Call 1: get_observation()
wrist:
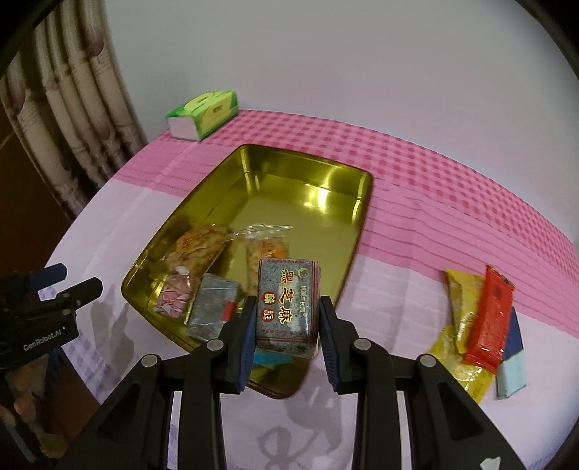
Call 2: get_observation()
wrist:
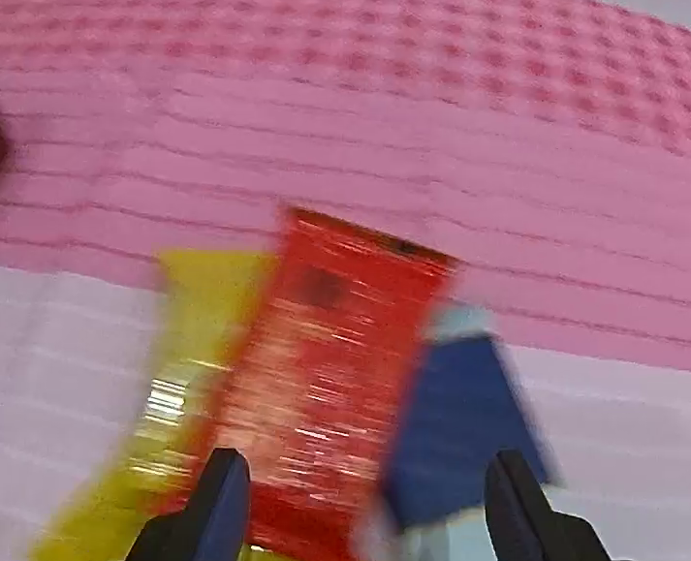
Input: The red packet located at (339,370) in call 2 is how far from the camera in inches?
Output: Around 6.8 inches
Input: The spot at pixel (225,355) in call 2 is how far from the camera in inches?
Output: Around 7.1 inches
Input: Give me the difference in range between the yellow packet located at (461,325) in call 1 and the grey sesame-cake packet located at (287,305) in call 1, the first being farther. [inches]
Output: Around 1.8 inches
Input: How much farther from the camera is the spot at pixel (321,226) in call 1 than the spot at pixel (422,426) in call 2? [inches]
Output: 2.7 inches
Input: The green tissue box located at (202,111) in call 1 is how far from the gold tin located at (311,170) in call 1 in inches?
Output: Around 10.1 inches
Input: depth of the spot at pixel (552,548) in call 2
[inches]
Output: Around 3.1 inches
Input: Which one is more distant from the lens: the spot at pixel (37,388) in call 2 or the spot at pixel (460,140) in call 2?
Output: The spot at pixel (460,140) in call 2
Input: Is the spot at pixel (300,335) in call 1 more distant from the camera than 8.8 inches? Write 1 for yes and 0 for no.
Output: 0
